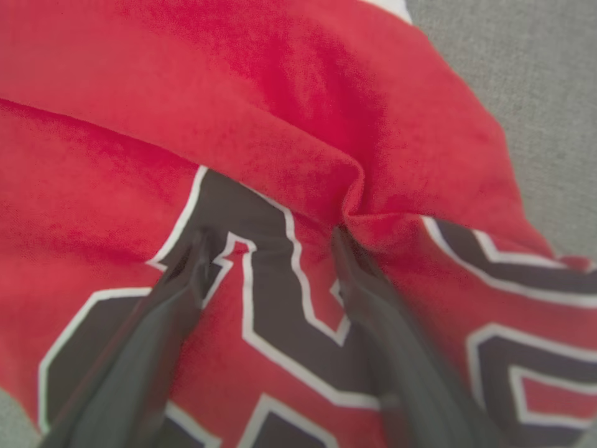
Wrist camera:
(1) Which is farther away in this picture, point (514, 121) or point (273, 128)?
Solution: point (514, 121)
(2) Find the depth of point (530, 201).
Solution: 12.8 cm
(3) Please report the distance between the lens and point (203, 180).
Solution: 11.8 cm
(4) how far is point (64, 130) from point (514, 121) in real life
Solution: 18.7 cm
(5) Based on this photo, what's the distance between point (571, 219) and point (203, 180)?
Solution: 15.1 cm
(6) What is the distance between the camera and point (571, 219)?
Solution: 12.6 cm
